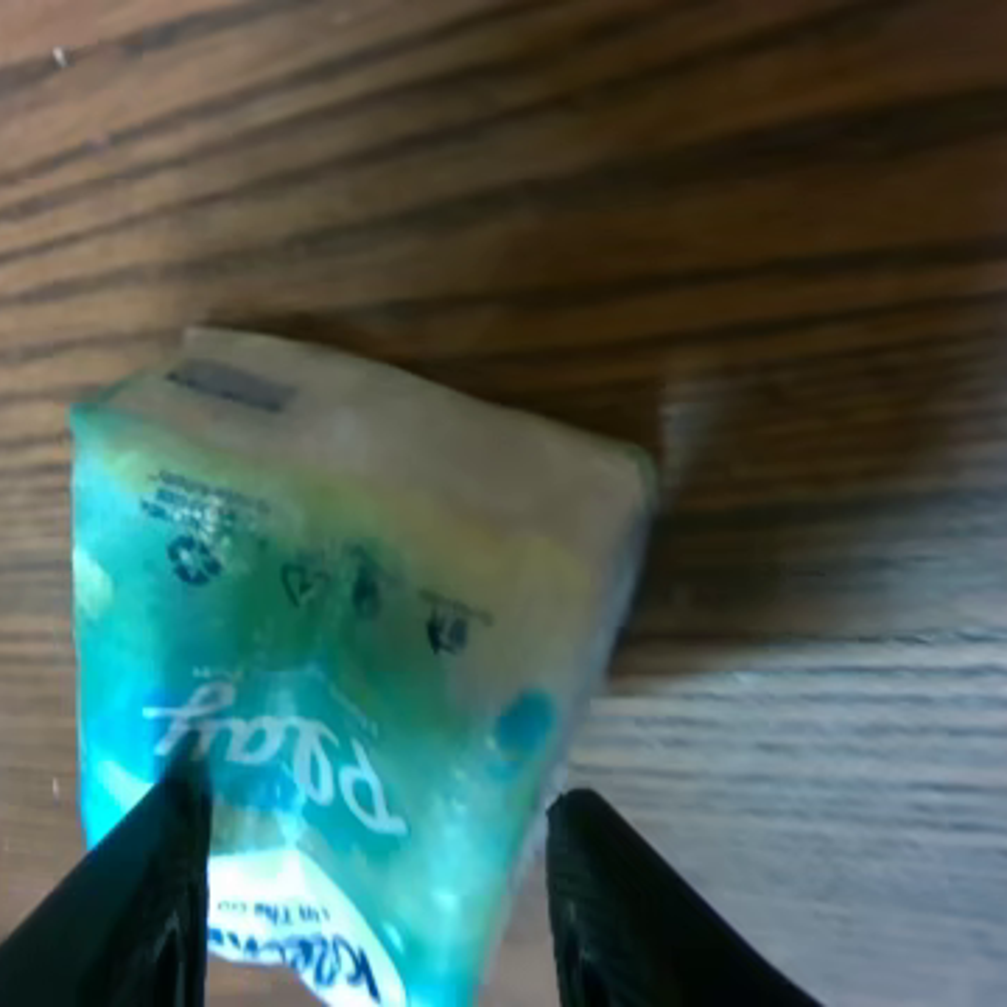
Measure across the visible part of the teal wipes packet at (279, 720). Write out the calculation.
Physical size ≈ 6.1 cm
Endpoints: (210, 928), (396, 370)
Apparent size = √((396 - 210)² + (928 - 370)²) = 588 px
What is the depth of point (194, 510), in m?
0.08
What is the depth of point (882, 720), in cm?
9.5
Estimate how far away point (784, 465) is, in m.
0.09
